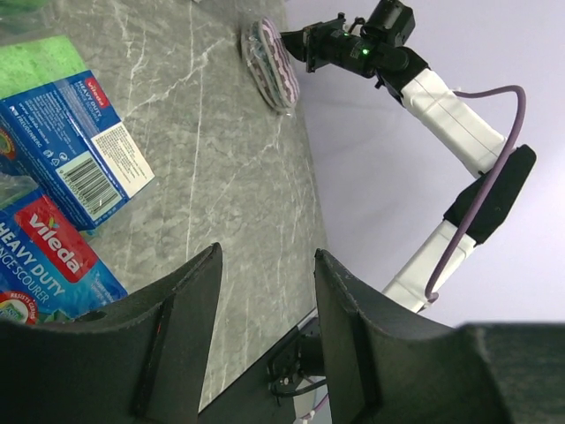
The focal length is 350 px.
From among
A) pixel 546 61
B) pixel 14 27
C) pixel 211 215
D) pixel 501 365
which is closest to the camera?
pixel 501 365

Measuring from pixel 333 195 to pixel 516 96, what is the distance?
1.353 ft

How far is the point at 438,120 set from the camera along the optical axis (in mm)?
500

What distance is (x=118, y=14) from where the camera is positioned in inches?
14.06

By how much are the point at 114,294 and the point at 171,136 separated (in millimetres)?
223

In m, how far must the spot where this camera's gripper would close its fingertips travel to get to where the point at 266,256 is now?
0.404

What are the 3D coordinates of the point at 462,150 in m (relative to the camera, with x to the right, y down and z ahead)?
(0.256, -0.090, 0.486)

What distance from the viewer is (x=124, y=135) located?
0.263 meters

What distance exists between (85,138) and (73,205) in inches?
1.85

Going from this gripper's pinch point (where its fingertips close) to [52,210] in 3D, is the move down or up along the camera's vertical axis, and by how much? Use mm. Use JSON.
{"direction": "up", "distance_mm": 20}

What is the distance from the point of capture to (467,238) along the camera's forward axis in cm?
46.4

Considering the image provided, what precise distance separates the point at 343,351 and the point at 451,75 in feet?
2.544

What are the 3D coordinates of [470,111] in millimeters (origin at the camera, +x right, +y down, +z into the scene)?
(268, -145, 483)

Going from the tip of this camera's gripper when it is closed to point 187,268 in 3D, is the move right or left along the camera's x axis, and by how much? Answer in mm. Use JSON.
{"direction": "left", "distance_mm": 25}

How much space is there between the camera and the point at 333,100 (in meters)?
0.812

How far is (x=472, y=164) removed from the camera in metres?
0.481

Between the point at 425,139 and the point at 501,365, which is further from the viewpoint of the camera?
the point at 425,139

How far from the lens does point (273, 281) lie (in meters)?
0.558

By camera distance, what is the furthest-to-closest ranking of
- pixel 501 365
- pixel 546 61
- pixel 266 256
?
pixel 546 61 > pixel 266 256 > pixel 501 365

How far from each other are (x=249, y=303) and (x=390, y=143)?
0.489m

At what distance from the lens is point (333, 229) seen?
0.835 meters

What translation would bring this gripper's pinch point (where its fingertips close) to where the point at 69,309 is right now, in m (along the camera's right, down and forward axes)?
(-0.118, 0.038, 0.051)

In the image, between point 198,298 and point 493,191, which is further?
point 493,191

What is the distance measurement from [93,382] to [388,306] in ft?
0.213

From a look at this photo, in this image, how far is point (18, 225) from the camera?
18.4 centimetres

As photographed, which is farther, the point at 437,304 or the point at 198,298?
the point at 437,304

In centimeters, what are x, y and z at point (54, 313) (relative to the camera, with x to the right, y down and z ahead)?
(-12.8, 5.6, 19.3)
